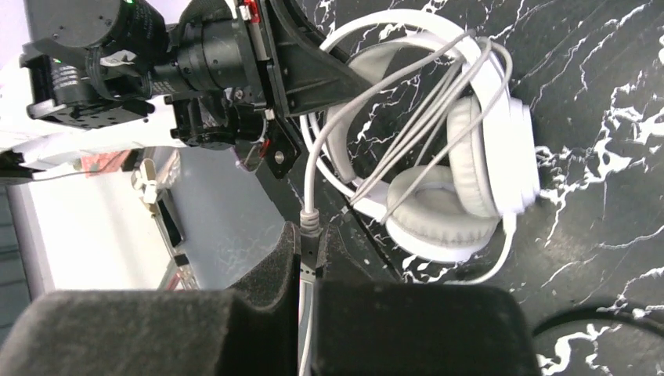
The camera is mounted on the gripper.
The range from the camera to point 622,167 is 26.8 cm.
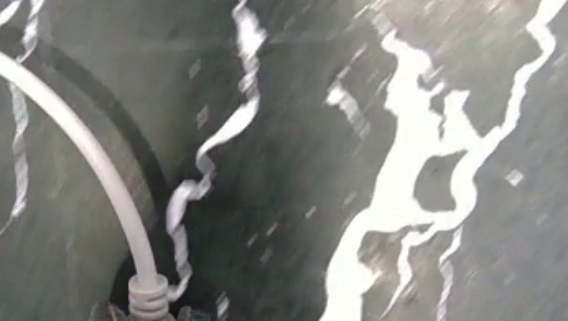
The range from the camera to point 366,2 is 13.7 cm.
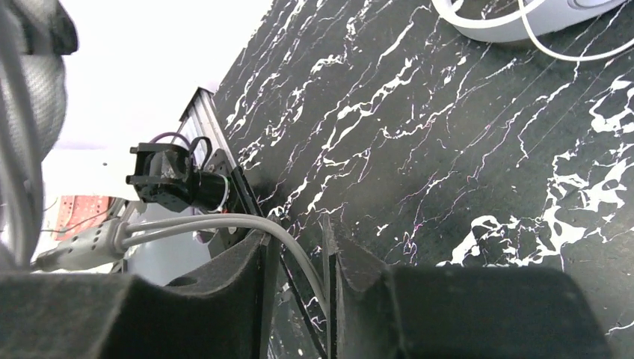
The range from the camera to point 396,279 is 4.2 cm.
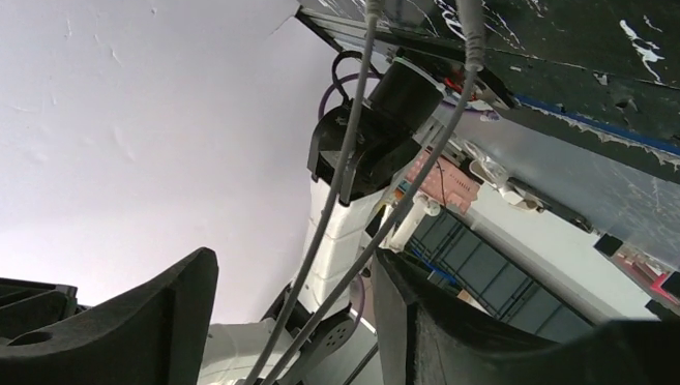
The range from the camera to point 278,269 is 87.8 cm.
